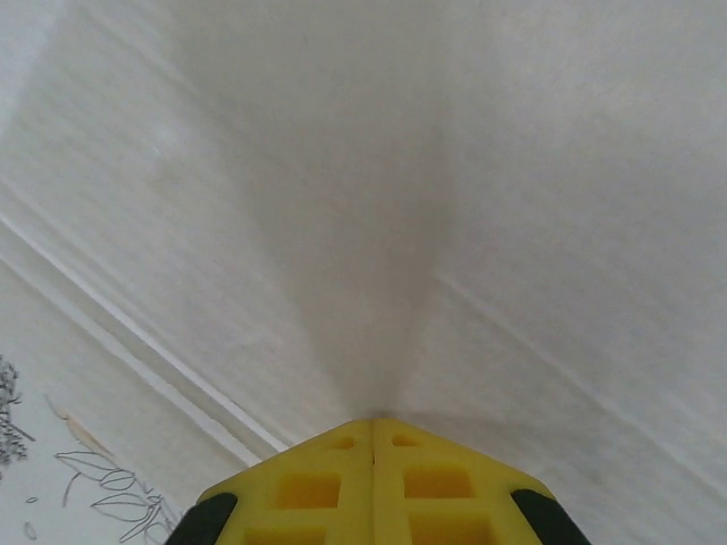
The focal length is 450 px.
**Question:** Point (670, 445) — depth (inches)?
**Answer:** roughly 3.6 in

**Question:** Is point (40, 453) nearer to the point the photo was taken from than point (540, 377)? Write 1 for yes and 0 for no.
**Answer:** 0

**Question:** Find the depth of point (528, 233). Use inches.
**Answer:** roughly 3.7 in

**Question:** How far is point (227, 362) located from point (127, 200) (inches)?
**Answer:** roughly 1.9 in

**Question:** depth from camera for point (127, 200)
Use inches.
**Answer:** roughly 4.4 in

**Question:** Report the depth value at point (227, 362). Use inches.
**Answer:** roughly 4.3 in

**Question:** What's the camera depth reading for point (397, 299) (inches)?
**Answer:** roughly 4.0 in

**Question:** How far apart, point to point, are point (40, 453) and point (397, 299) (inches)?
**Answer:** roughly 4.4 in

